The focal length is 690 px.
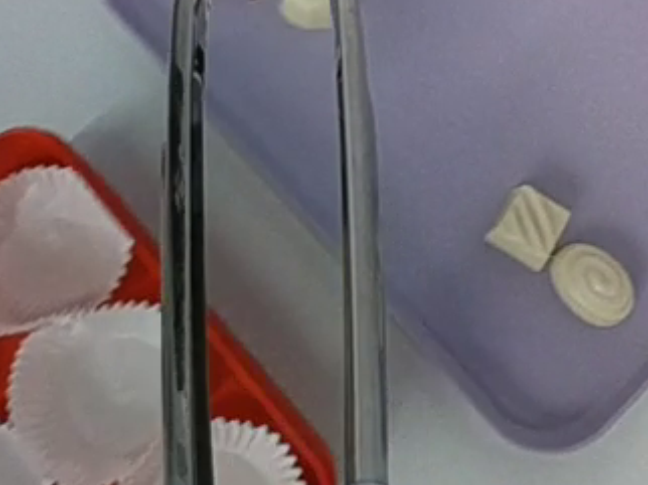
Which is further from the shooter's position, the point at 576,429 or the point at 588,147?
the point at 588,147

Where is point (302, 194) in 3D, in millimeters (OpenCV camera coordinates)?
(-9, -20, 283)

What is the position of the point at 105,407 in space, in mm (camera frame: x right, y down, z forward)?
(-88, 66, 262)

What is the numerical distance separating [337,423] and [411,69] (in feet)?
0.502

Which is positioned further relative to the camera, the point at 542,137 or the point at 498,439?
the point at 542,137

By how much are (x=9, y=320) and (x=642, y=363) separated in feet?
0.862

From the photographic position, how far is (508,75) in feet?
0.960

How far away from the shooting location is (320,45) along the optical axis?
29.8cm

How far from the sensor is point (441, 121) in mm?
289

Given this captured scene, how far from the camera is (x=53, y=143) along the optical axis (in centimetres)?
23.6

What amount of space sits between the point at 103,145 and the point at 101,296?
73mm

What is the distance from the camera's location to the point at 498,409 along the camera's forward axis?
262mm

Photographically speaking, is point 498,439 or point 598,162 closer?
point 498,439

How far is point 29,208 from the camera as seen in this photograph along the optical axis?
10.97 inches

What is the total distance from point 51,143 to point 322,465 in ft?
0.491

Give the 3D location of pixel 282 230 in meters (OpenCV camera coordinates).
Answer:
(-0.017, -0.005, 0.283)

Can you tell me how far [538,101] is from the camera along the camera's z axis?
290 millimetres

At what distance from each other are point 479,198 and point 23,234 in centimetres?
19.5

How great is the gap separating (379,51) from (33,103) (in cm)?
16.0

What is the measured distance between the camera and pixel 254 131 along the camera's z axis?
290mm

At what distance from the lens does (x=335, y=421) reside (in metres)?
0.265
